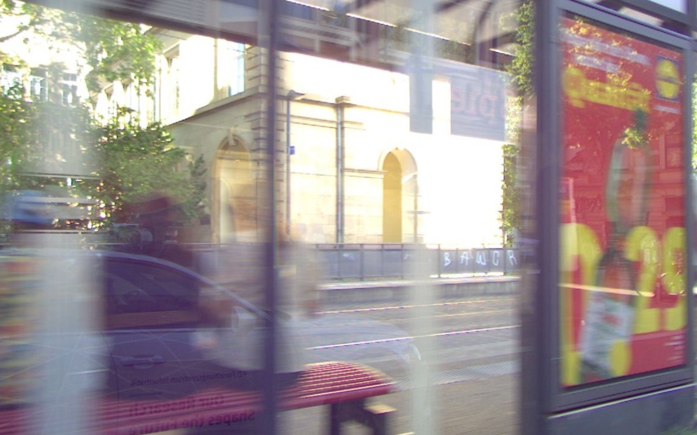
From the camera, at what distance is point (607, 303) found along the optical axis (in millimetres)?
3186

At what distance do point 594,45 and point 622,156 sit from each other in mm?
571

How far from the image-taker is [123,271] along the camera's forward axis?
2.11 meters

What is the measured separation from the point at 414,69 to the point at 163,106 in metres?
26.5

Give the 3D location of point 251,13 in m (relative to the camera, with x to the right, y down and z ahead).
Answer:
(-0.33, -0.67, 2.05)

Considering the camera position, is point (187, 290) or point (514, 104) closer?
point (187, 290)

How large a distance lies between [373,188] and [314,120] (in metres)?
3.51

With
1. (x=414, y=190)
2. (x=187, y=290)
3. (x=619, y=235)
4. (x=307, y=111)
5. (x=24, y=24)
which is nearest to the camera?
(x=24, y=24)

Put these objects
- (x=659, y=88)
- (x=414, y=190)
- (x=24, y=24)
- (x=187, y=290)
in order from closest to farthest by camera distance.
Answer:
(x=24, y=24), (x=187, y=290), (x=414, y=190), (x=659, y=88)

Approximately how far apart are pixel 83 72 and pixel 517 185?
6.42 ft

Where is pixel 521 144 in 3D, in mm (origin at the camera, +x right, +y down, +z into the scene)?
(778, -323, 2896)

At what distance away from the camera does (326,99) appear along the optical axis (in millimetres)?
22774

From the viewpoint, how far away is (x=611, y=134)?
3.28 metres

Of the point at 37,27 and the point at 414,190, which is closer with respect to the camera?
the point at 37,27

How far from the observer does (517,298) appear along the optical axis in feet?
9.51

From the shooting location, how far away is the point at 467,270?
18.8m

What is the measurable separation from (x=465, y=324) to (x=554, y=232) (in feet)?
22.7

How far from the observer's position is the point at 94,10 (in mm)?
1698

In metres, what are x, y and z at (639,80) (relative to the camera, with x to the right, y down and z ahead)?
(1.52, -0.70, 3.43)

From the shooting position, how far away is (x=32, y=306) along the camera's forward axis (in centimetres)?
906

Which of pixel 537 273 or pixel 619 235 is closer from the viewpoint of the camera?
pixel 537 273

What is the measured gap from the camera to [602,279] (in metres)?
3.17

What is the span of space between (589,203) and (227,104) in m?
20.5
